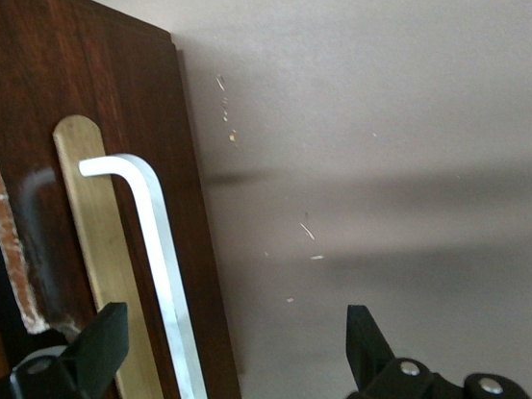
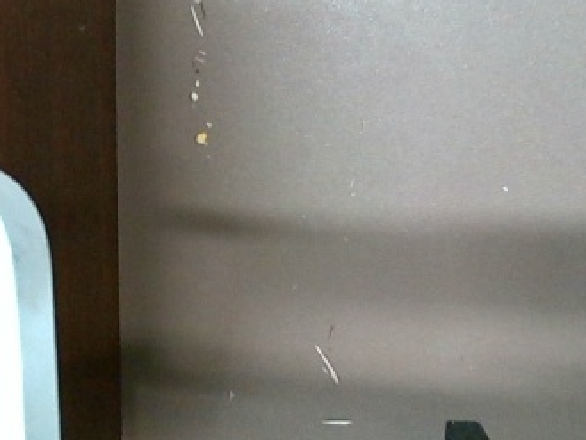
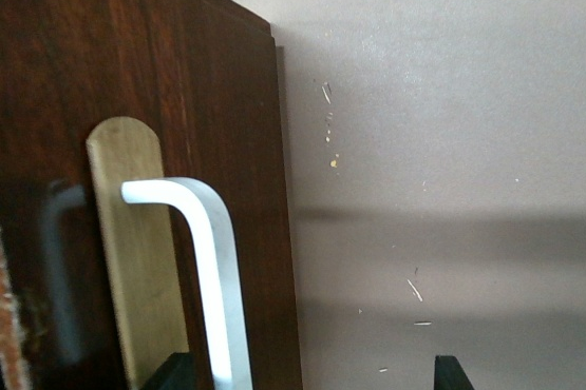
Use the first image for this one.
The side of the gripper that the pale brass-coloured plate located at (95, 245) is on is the left.
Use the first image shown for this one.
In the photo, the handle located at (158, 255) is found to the left of the gripper.
